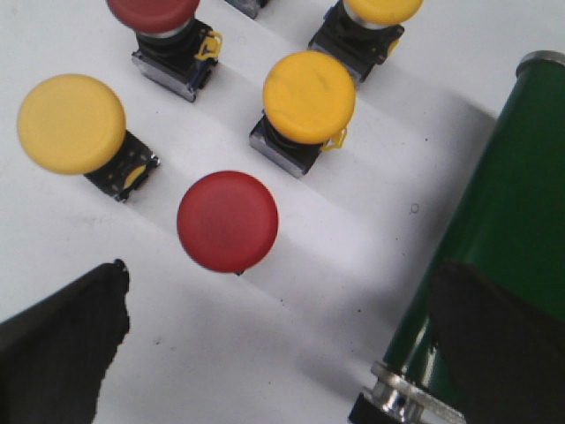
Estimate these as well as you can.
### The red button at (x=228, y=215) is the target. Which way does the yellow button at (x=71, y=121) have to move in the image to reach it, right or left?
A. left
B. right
B

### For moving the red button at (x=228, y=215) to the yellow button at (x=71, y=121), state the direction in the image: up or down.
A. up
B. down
A

